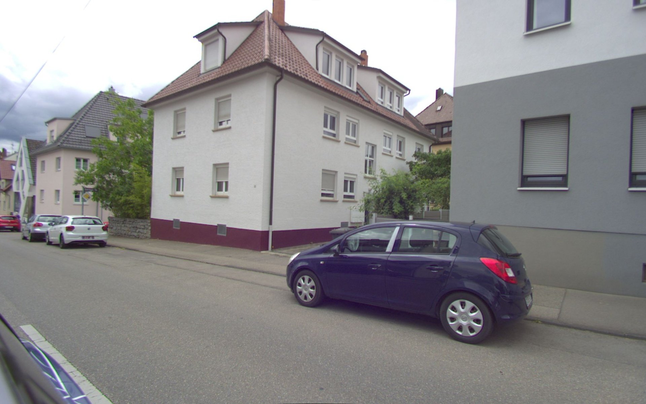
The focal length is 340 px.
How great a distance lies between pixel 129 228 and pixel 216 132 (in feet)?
34.0

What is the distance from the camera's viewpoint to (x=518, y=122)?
7200mm

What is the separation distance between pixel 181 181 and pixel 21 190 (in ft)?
123

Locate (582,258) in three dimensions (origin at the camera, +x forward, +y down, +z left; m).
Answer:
(6.51, 1.09, -5.13)

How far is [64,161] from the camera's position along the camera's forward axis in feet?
97.0

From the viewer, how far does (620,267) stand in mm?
6161

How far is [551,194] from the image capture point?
6.83 metres

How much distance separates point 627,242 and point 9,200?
65.3 metres

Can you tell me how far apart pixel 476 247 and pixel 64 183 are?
35.3 m

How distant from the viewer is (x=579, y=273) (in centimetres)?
651

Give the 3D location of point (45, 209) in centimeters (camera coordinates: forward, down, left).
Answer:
(3299, 86, 2677)

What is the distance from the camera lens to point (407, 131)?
22.2 metres

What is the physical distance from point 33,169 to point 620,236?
5251cm

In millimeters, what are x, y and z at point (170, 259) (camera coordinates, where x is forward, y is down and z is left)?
(11886, 2015, 5242)

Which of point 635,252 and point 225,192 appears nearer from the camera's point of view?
point 635,252

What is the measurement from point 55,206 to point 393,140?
30.9 m

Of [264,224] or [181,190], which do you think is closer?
[264,224]

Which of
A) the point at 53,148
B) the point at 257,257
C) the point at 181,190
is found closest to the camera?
the point at 257,257

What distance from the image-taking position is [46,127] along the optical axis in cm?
3396

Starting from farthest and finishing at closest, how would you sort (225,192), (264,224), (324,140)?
(324,140) > (225,192) > (264,224)

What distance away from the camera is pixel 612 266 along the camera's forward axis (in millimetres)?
6233

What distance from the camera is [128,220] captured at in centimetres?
2075

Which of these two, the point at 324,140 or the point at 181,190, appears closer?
the point at 324,140
